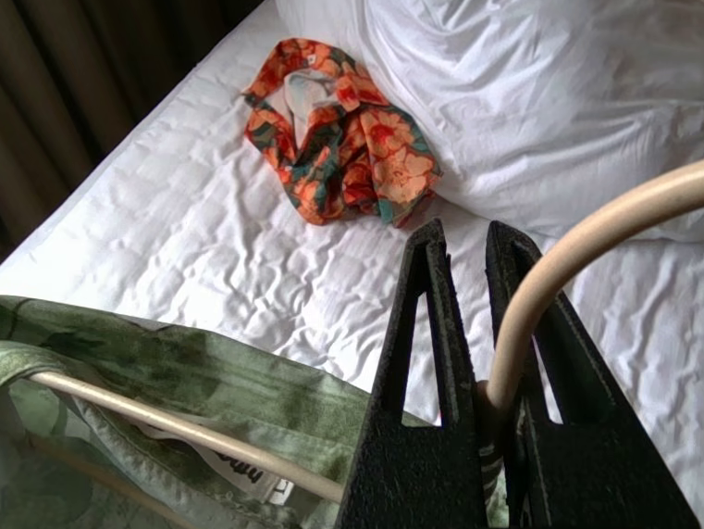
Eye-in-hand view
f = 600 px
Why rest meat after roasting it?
Resting lets the juices settle back into the meat so it stays moist when cut.
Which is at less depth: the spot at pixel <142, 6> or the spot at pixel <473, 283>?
The spot at pixel <473, 283>.
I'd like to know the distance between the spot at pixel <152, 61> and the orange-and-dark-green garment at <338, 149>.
48.2 in.
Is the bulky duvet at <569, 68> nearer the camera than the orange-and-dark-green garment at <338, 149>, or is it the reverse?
The bulky duvet.
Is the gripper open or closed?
Slightly open.
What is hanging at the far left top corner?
A dark curtain.
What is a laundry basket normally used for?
It is used to hold and carry clothes that need washing or have been washed.
